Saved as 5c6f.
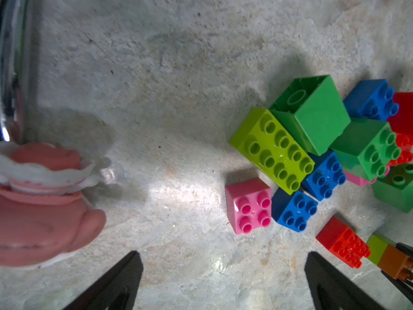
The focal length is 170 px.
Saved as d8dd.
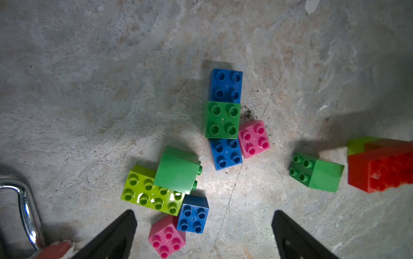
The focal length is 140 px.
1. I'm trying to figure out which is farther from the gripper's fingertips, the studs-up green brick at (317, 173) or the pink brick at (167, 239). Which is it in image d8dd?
studs-up green brick
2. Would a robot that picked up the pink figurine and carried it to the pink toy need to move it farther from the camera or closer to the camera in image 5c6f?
farther
